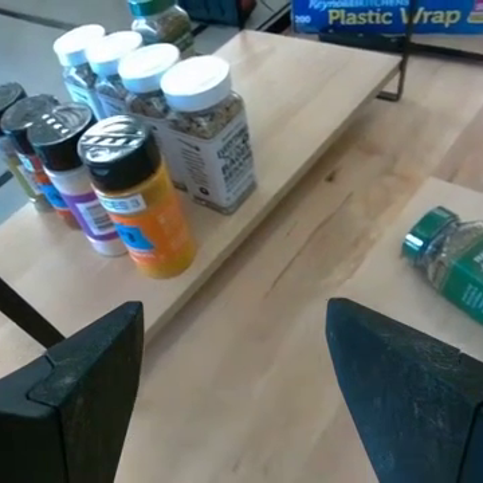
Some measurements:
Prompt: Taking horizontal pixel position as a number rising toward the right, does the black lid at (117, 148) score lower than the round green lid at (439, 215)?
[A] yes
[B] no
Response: [A]

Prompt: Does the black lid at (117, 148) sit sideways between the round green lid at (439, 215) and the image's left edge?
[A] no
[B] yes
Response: [B]

